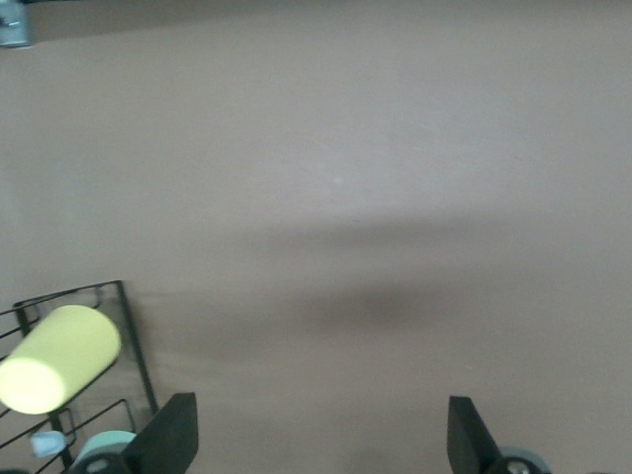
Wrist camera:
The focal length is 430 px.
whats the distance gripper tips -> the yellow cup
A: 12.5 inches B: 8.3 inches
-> A
